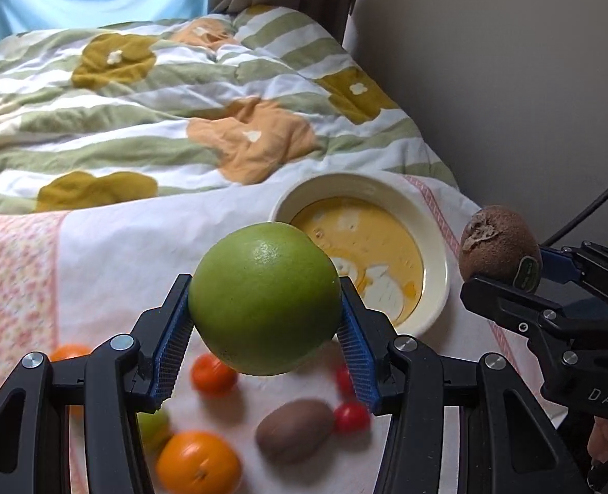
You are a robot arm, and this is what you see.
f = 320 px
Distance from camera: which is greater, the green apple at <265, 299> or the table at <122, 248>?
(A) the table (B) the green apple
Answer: A
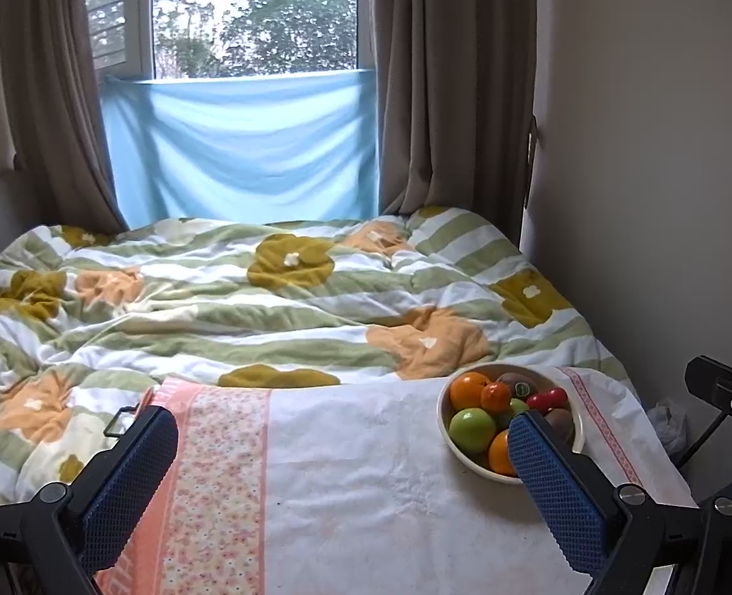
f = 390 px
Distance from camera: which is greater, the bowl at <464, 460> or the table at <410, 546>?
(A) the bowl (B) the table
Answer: A
